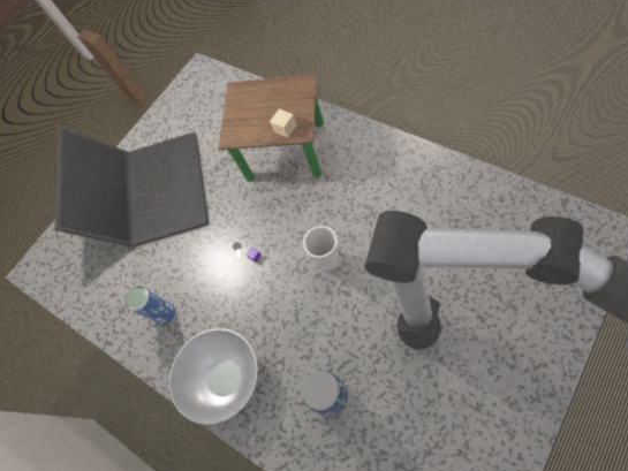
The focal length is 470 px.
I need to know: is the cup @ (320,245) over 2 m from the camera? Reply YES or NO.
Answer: NO
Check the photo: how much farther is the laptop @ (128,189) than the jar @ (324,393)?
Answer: 0.42 m
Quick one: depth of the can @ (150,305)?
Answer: 1.02 m
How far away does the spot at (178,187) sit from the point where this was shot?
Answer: 1.26 m
